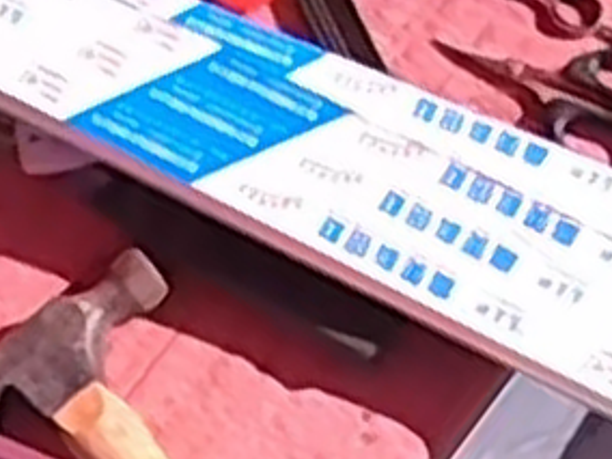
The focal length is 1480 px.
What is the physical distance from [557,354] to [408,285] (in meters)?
0.067

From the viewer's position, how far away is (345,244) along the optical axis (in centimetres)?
62.1

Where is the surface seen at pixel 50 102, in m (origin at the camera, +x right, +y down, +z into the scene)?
(-0.111, -0.055, 0.647)

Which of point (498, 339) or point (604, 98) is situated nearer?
point (498, 339)

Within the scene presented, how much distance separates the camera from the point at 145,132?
2.101ft

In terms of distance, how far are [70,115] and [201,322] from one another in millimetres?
107

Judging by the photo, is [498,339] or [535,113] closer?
[498,339]

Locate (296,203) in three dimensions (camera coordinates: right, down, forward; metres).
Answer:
(-0.004, -0.011, 0.622)

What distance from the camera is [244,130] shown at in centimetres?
63.5

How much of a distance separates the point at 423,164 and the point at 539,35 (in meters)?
0.115

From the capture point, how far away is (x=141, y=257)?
0.646 m

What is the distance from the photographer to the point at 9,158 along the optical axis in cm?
69.0

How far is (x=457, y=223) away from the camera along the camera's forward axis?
615mm

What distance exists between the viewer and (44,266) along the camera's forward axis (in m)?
0.674

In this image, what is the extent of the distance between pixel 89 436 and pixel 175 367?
2.04 inches

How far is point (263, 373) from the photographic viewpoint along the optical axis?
0.646 m

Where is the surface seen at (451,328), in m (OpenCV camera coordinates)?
(0.060, 0.041, 0.612)

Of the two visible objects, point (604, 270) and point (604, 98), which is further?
point (604, 98)

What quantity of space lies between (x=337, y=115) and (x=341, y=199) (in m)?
0.037

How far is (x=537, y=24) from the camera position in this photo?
70.0 centimetres

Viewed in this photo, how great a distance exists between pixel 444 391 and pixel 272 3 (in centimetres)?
20.5
